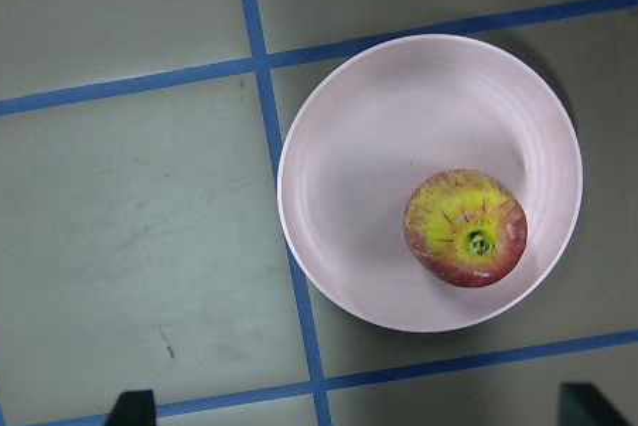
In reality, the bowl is 19.8 cm wide.
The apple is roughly 7.4 cm across.
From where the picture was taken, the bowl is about 44.1 cm away.
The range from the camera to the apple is 38.4 cm.
